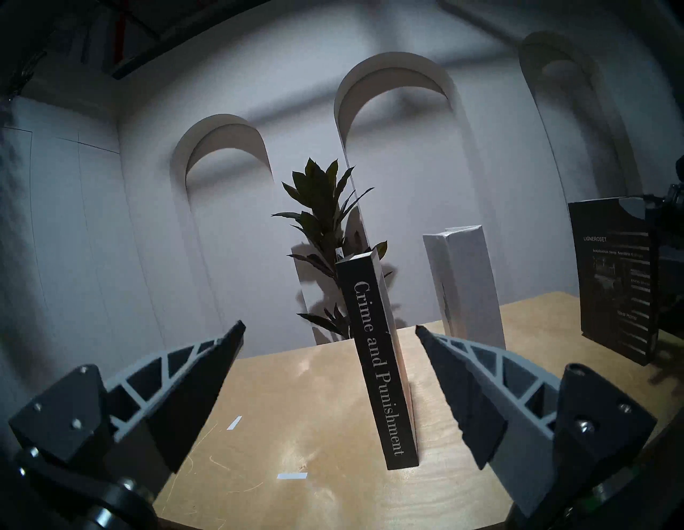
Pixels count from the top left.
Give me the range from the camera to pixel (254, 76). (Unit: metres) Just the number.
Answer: 1.645
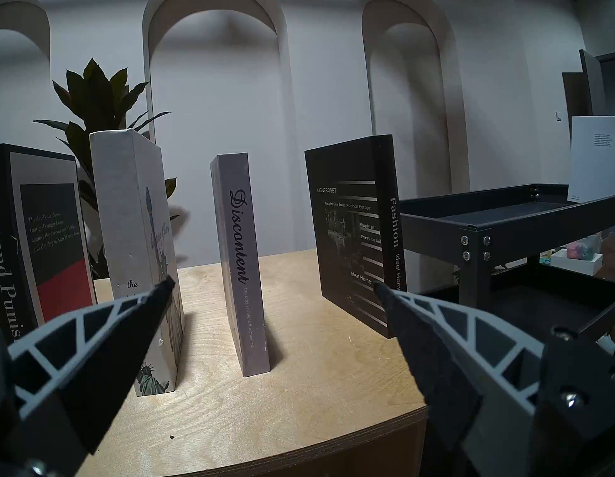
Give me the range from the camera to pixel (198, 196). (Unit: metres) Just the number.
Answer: 1.737
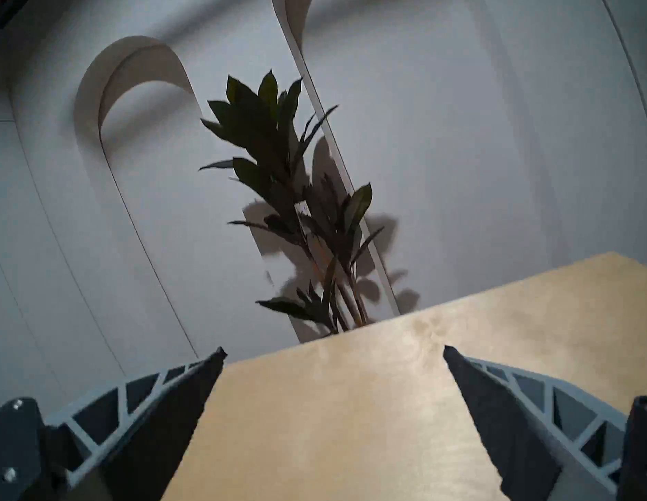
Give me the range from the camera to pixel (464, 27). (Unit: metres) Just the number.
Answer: 1.353
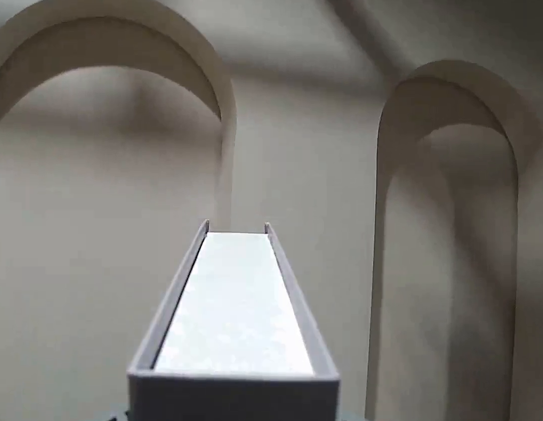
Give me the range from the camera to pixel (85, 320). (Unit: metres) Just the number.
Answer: 1.498
